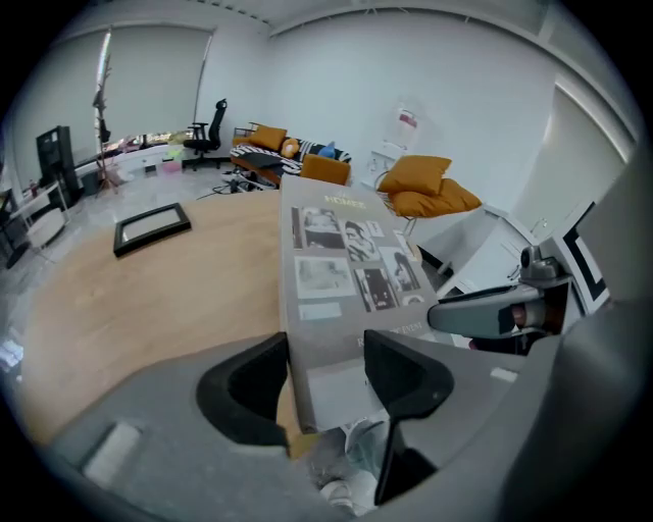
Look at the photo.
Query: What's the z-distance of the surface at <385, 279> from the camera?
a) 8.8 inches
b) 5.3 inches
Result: b) 5.3 inches
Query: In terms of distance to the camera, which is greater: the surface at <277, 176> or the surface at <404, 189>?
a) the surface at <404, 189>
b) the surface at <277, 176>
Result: b) the surface at <277, 176>
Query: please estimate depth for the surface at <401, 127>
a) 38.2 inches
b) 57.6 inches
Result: a) 38.2 inches
